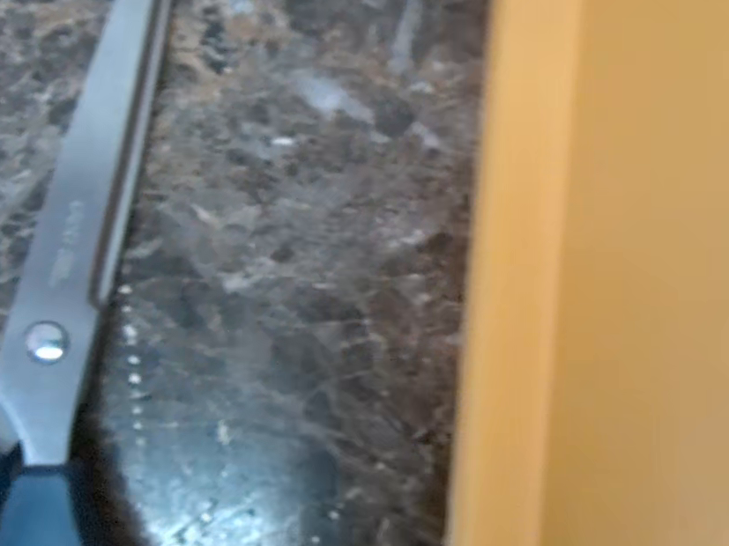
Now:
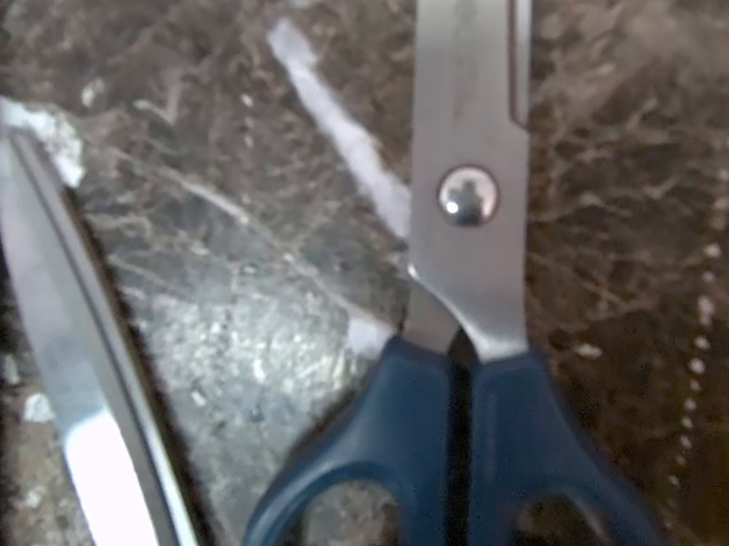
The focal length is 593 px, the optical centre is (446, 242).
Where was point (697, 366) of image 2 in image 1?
[135, 379]
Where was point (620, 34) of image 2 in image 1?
[30, 150]
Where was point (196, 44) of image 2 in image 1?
out of view
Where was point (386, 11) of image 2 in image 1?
out of view
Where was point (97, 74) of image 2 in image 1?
out of view
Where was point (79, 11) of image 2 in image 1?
out of view
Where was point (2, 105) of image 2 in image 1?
out of view
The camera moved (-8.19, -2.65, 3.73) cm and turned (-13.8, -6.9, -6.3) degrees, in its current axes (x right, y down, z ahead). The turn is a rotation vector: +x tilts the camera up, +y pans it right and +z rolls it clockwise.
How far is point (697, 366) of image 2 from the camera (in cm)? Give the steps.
Same point in image 1: (135, 379)
Lens distortion: small, but non-square pixels can throw off triangulation
Depth ≈ 8.4 cm
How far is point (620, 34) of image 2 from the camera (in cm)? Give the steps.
Same point in image 1: (30, 150)
Lens distortion: small, but non-square pixels can throw off triangulation
Depth ≈ 7.3 cm
